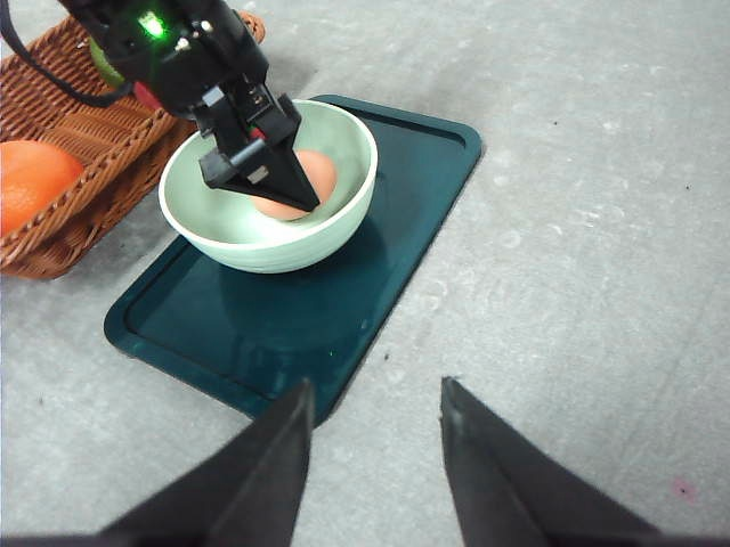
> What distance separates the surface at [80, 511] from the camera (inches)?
10.4 in
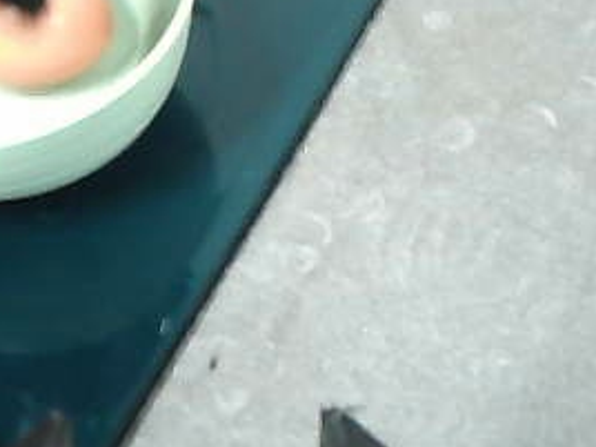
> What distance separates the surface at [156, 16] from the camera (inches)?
13.0 in
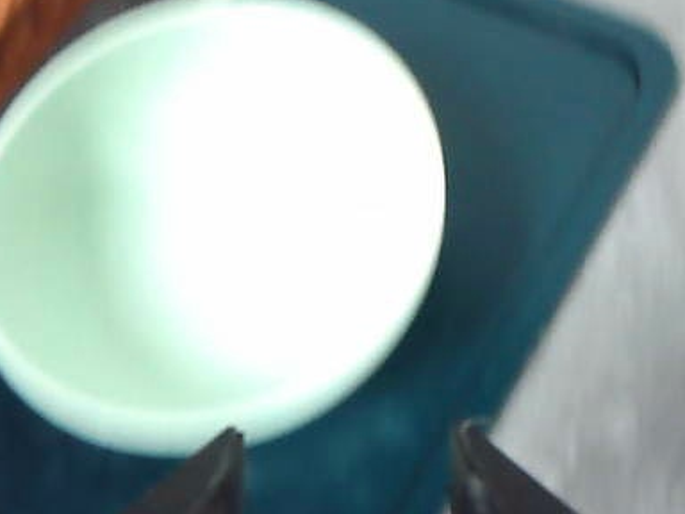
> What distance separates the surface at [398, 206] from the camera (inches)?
9.0 in
